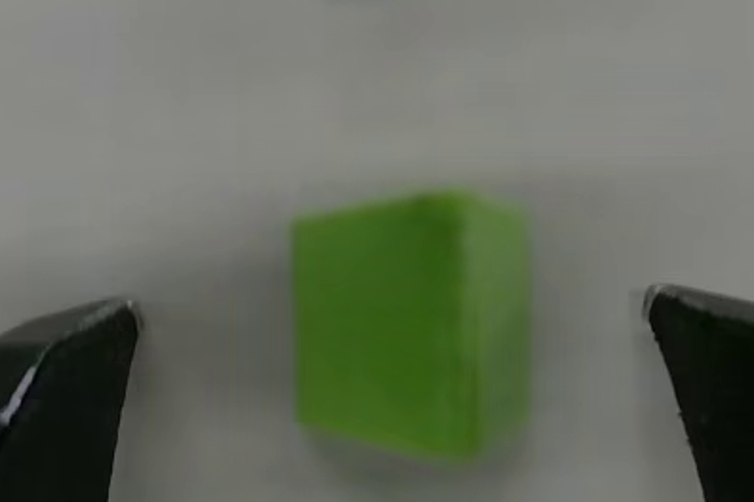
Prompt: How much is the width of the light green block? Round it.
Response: 3 centimetres

